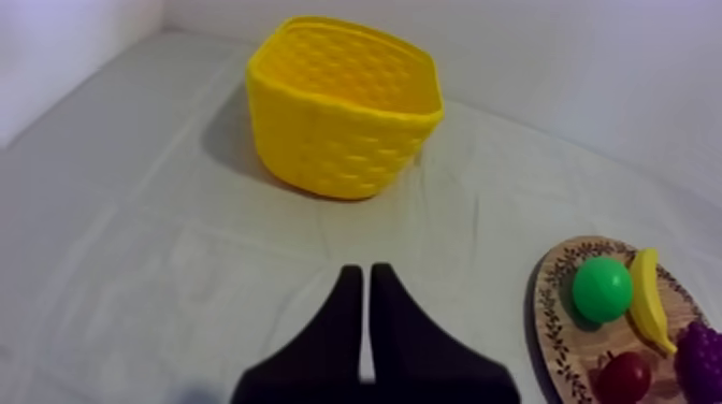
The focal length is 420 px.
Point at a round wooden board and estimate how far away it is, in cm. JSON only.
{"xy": [577, 341], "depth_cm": 35.1}
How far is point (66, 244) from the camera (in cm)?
31.7
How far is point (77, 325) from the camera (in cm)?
26.4
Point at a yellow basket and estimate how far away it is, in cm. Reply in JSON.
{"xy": [319, 101], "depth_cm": 34.8}
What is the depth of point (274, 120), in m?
0.378
